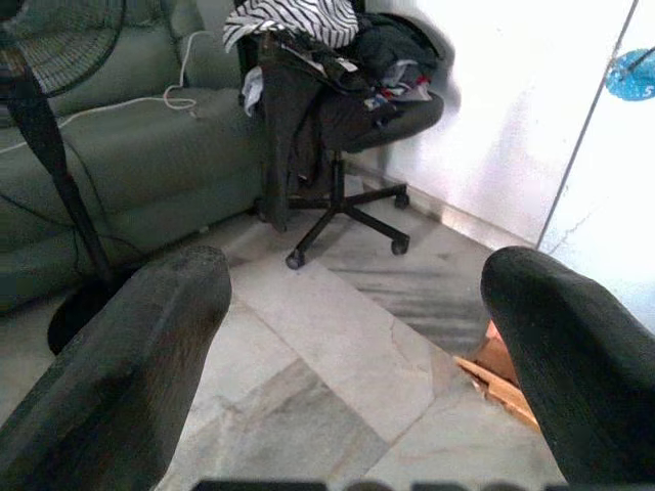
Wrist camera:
[request] From the camera, how far is the spot at pixel (566, 210)? A rough figure will do.
[reply] Around 700 mm.
[request] Range to the spot at pixel (390, 446)? A rough figure will do.
[reply] About 846 mm from the camera.
[request] Compute the depth of the spot at pixel (252, 367) in camera coordinates. A rough figure will do.
[reply] Approximately 984 mm.
[request] Camera-to-spot at pixel (251, 40) range? A rough figure will do.
[reply] Roughly 1039 mm from the viewpoint.
